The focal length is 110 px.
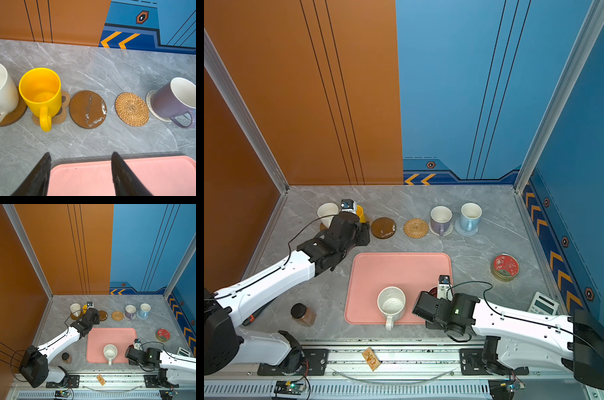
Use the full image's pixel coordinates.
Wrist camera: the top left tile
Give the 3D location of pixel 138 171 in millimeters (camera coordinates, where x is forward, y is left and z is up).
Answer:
(286, -94, -165)

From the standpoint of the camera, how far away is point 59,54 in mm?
396

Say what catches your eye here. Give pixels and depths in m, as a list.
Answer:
- paw-shaped coaster (59,119): 0.284 m
- bare brown disc (87,109): 0.312 m
- cream woven coaster (148,101): 0.392 m
- lavender mug (174,100): 0.309 m
- yellow mug (40,91): 0.279 m
- bare rattan coaster (132,109): 0.363 m

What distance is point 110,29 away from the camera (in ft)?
1.467

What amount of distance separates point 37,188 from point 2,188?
0.238 m

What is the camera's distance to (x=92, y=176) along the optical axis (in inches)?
9.93

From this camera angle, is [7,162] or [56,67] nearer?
[7,162]

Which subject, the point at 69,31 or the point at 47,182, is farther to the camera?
the point at 69,31

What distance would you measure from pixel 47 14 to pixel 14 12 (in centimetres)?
10.7

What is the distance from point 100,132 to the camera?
306 millimetres

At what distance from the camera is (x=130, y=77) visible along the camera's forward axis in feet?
1.422

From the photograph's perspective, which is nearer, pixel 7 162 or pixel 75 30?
pixel 7 162

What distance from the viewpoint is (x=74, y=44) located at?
463 mm

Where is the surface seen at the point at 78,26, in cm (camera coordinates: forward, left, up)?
(41.1, 7.8, 25.8)

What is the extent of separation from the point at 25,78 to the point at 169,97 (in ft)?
1.156

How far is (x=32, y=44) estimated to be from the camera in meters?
0.386

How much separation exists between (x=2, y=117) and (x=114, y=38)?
0.475 metres

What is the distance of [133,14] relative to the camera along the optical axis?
1.379 ft
